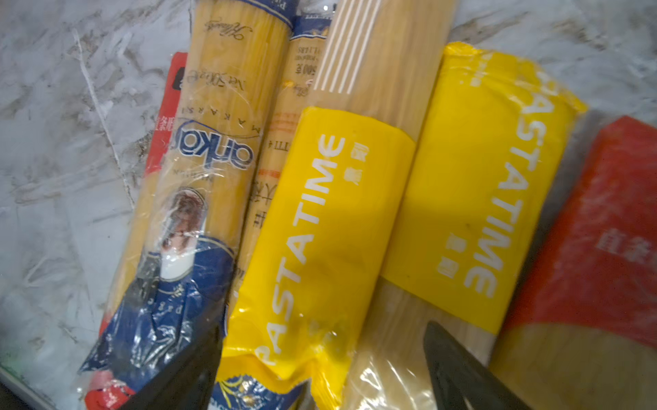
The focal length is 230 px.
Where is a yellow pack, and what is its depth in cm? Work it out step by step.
Location: (299, 312)
Edge pixels: (259, 238), (378, 273)
Apparent span = sqrt((378 - 259)**2 + (273 - 238)**2) = 124 px
Actual span ~ 7.1 cm
Depth = focal length * actual span / apparent span = 230 * 7.1 / 124 = 13.2 cm
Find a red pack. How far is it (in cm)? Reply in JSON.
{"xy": [592, 281], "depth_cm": 11.4}
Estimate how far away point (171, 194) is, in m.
0.154
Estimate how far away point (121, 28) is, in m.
0.270
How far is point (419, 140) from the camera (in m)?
0.145
